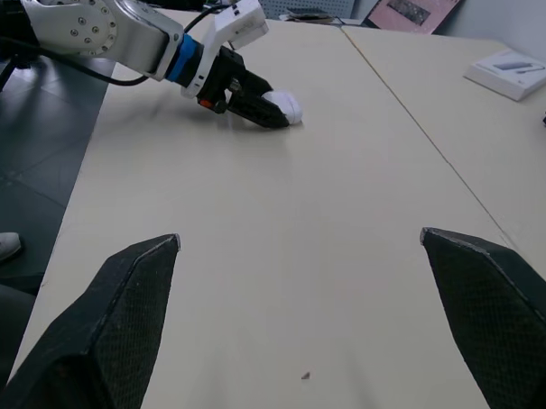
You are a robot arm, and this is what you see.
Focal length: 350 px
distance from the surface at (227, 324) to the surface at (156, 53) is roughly twenty-six centimetres
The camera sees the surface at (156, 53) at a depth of thirty-three centimetres.
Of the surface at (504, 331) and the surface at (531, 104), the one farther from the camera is the surface at (531, 104).
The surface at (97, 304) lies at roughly six centimetres from the camera.
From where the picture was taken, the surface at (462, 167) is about forty-one centimetres away.
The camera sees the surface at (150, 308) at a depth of eight centimetres.
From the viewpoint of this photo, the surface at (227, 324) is twenty-three centimetres away.
